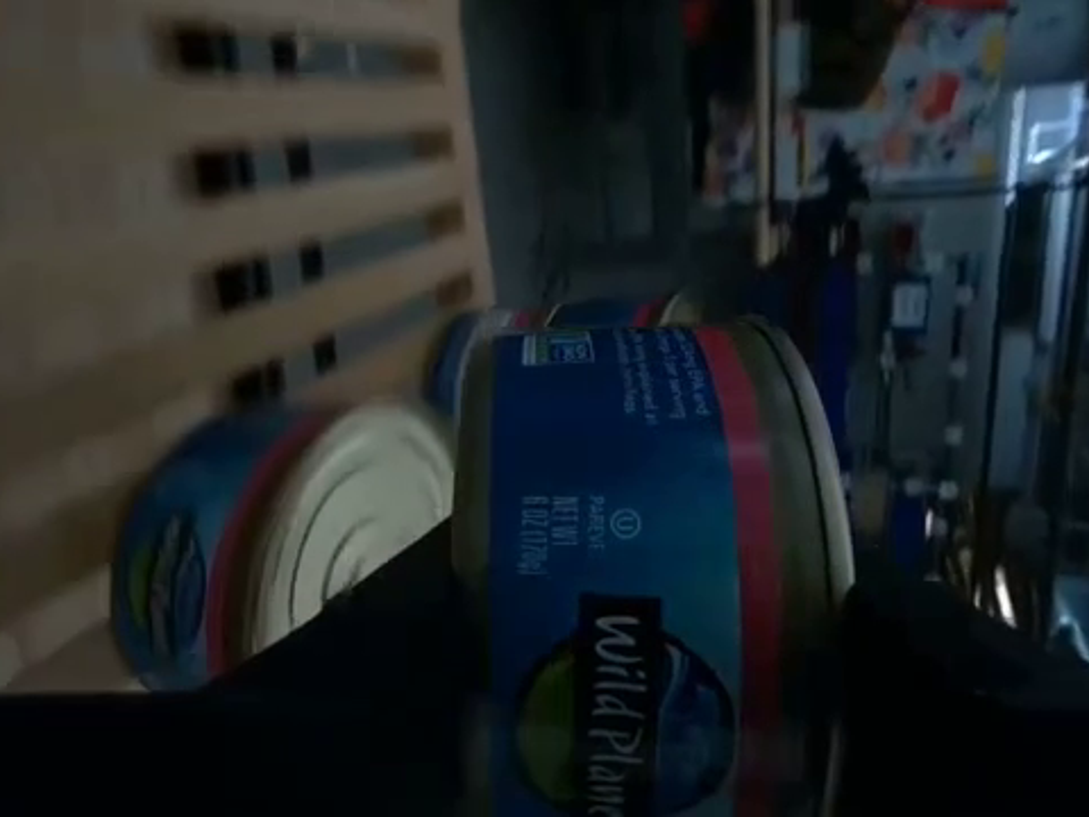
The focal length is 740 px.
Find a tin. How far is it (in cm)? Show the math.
Location: (654, 552)
Endpoints: (457, 569), (852, 565)
Size in the image = √((852 − 457)² + (569 − 565)²) = 395 px
Actual size ≈ 4.3 cm
Depth = focal length × actual size / size in the image = 740 × 4.3 / 395 = 8.1 cm
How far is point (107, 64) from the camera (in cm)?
32.3
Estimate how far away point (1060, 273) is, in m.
4.070
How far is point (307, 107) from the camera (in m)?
0.438
